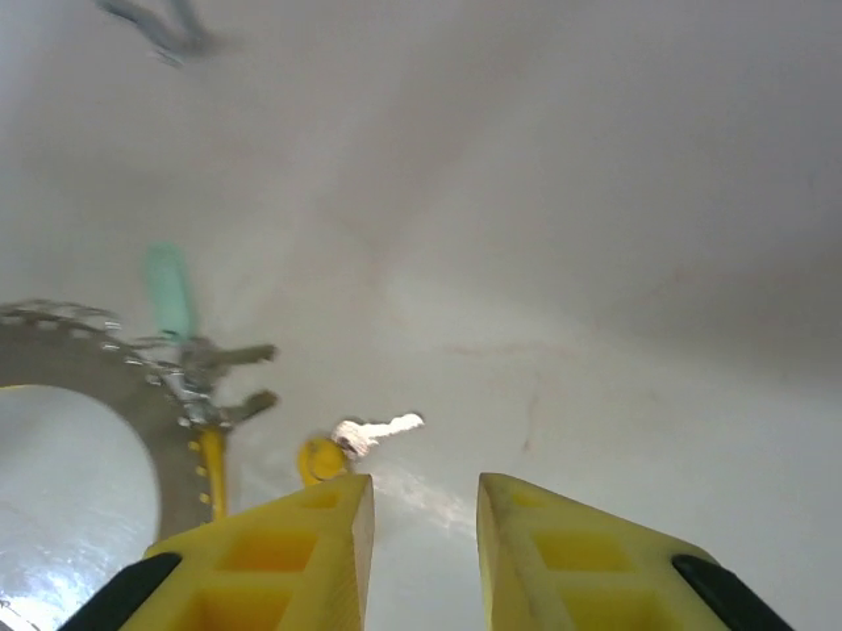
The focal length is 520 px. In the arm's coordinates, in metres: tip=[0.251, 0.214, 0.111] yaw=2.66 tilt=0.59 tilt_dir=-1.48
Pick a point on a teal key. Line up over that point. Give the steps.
Teal key: pixel (169, 293)
Spot straight below the gripper: (517, 416)
Gap right in the image ≈ -0.161 m
Gap up in the image ≈ 0.047 m
Image right, in the arm's axes = (cos(yaw), sin(yaw)) = (cos(2.66), sin(2.66)) = (-0.886, 0.463)
Image up, in the arm's axes = (-sin(yaw), cos(yaw)) = (-0.463, -0.886)
Move = gap right * image right + gap up * image up = -0.161 * (-0.886, 0.463) + 0.047 * (-0.463, -0.886) = (0.121, -0.116) m
Goal = tip + move = (0.251, 0.214) + (0.121, -0.116) = (0.372, 0.098) m
Length of the move = sqrt(0.121^2 + (-0.116)^2) = 0.168 m
Lined up before moving (within 0.02 m)? 0.168 >= 0.02, so no
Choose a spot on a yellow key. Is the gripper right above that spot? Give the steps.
Yellow key: pixel (320, 460)
Spot straight below the gripper: (517, 416)
Gap right in the image ≈ -0.080 m
Gap up in the image ≈ -0.024 m
Image right, in the arm's axes = (cos(yaw), sin(yaw)) = (cos(2.66), sin(2.66)) = (-0.886, 0.463)
Image up, in the arm's axes = (-sin(yaw), cos(yaw)) = (-0.463, -0.886)
Move = gap right * image right + gap up * image up = -0.080 * (-0.886, 0.463) + (-0.024) * (-0.463, -0.886) = (0.082, -0.016) m
Goal = tip + move = (0.251, 0.214) + (0.082, -0.016) = (0.333, 0.198) m
Length of the move = sqrt(0.082^2 + (-0.016)^2) = 0.084 m
Lined up (within 0.02 m)? 0.084 >= 0.02, so no
